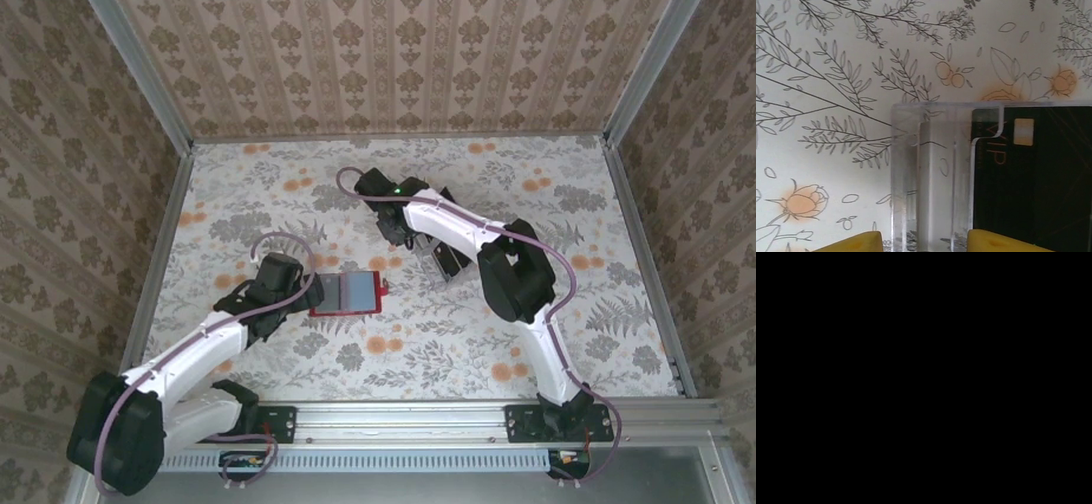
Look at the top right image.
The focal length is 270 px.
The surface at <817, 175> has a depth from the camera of 13 centimetres.
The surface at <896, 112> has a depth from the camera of 14 centimetres.
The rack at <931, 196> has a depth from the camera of 15 centimetres.
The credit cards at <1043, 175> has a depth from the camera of 10 centimetres.
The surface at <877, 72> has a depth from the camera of 14 centimetres.
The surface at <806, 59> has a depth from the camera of 13 centimetres.
